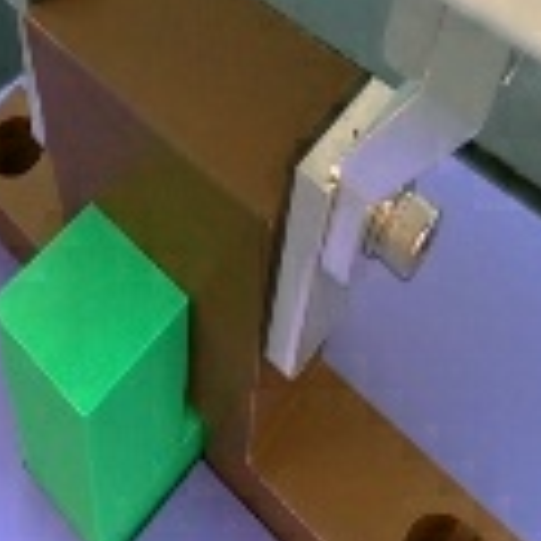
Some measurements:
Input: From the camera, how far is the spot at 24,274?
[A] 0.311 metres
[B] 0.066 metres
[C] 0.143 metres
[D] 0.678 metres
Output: C
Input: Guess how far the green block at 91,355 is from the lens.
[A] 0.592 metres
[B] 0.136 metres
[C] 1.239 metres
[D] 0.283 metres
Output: B
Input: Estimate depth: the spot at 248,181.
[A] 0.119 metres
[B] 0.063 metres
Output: A
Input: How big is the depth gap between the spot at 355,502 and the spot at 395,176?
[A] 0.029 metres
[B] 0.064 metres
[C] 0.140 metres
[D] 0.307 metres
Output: B
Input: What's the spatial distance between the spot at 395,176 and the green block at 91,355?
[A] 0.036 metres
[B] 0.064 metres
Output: B
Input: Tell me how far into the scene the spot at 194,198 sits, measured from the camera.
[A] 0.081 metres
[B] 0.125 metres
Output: B
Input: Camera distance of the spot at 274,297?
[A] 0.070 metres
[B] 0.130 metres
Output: B
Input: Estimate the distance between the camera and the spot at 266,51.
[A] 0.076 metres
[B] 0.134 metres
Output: B
